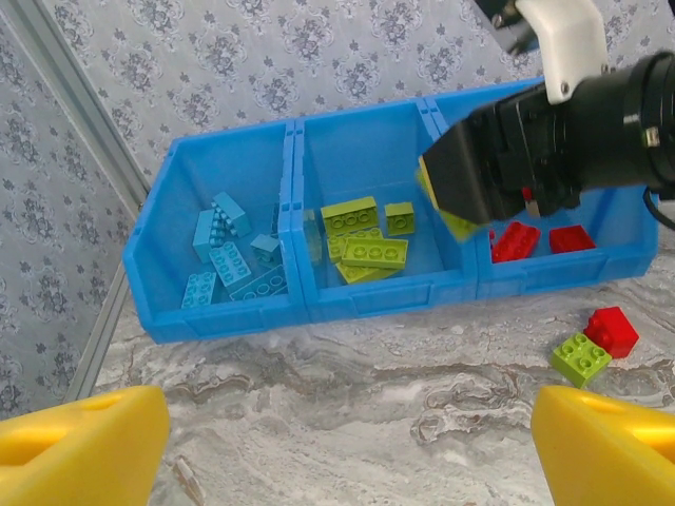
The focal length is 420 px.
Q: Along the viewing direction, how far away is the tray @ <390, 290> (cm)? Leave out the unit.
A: 36.4
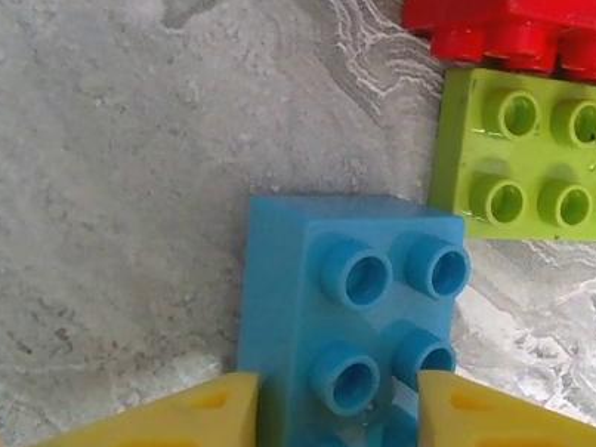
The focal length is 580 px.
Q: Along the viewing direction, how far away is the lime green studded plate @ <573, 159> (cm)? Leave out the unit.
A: 11.2
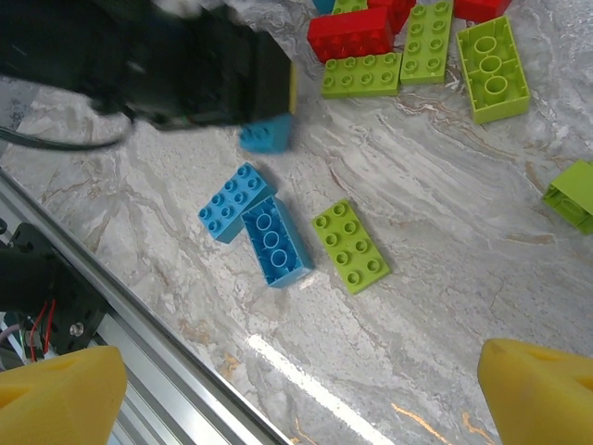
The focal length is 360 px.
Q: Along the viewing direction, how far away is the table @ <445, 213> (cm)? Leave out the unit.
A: 24.4
